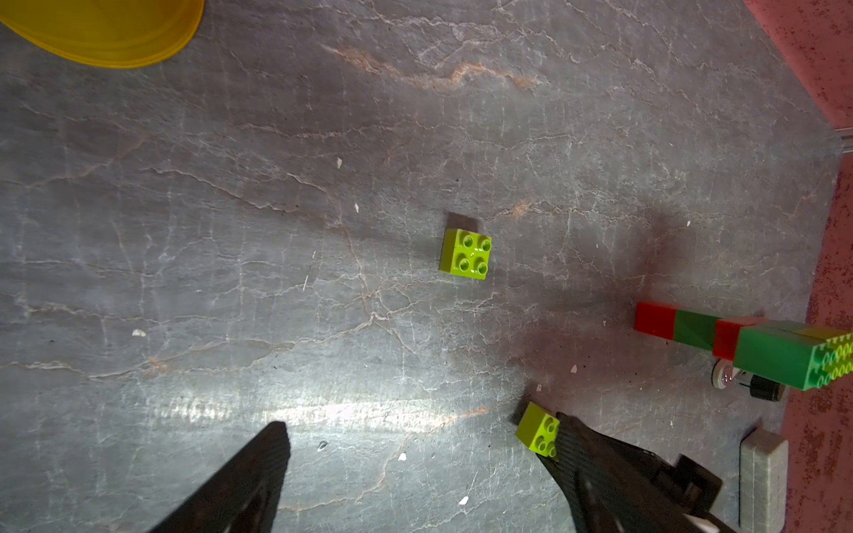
Determine if the end effector, advanced 20cm along its pointing direction, would still be short of the lime square brick at column 466, row 248. Yes or no?
no
Lateral offset direction of the lime square brick at column 466, row 248 relative to the TCP: left or right?
right
